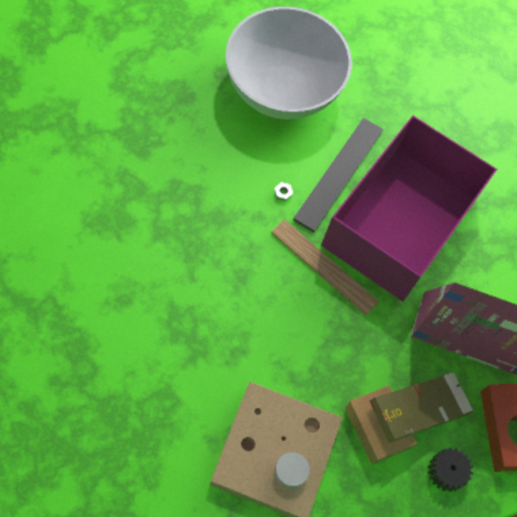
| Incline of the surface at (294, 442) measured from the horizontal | 0° |
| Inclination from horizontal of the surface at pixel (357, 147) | 0° |
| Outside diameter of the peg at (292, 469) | 3.0 cm |
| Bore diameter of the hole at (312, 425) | 1.5 cm |
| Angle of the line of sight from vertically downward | 25° |
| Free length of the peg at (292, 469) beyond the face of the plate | 1.3 cm |
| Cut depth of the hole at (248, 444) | 1.5 cm |
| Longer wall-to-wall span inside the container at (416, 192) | 14.5 cm |
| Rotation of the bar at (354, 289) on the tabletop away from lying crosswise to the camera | 43° |
